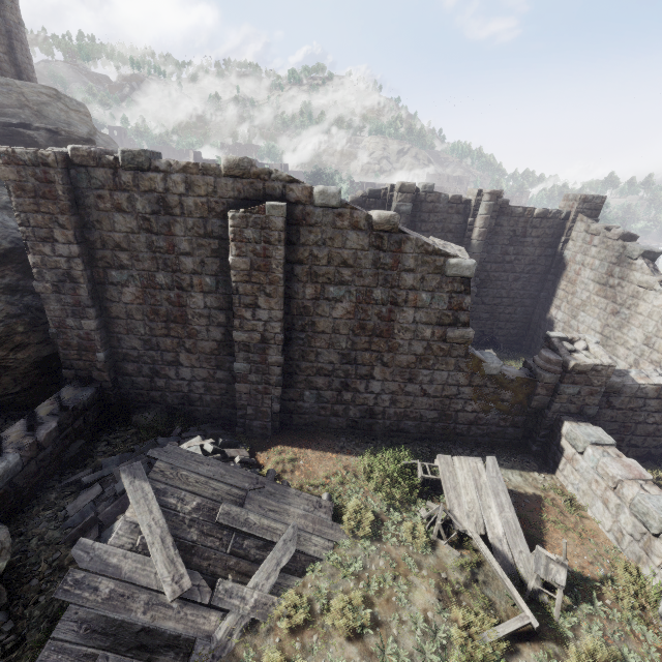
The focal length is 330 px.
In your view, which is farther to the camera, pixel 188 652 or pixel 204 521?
pixel 204 521

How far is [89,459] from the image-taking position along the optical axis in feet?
28.7

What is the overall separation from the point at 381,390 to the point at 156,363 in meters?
6.74

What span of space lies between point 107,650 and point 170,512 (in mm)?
1915

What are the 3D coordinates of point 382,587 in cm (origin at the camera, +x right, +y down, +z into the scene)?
(99, 496, 642)

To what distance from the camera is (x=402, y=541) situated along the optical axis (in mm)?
7340

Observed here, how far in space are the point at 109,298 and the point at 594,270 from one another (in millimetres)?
19110

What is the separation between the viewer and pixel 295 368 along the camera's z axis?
32.0 feet

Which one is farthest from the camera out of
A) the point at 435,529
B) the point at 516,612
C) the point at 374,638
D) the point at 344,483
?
the point at 344,483

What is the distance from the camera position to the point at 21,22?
20562 millimetres

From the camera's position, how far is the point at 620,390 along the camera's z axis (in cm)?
989

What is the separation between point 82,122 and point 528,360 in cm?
2509

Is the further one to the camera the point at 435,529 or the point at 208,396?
the point at 208,396

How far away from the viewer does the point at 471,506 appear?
7.82 m

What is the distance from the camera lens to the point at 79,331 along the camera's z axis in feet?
29.6

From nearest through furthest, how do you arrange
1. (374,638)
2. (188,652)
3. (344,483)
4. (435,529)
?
(188,652) < (374,638) < (435,529) < (344,483)

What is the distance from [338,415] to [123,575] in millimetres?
6351

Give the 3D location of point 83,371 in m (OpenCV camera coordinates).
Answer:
(-7.17, 1.18, 9.59)

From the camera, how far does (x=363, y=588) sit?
638cm

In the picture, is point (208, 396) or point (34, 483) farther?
point (208, 396)

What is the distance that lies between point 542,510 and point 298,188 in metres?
10.1

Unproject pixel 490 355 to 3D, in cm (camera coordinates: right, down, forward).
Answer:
(481, 73, 996)

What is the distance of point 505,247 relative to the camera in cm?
1745
